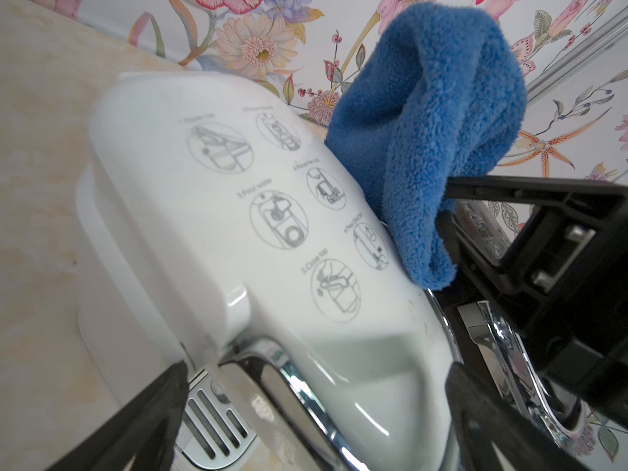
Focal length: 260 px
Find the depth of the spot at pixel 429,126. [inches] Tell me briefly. Around 3.9 inches.
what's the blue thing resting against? the white machine
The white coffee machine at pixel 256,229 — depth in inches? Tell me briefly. Roughly 3.5 inches from the viewpoint.
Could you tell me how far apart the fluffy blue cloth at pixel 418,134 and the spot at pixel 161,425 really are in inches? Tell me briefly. Roughly 5.0 inches in a straight line.
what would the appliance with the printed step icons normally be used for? making coffee
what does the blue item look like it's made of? fluffy microfiber or terry fabric
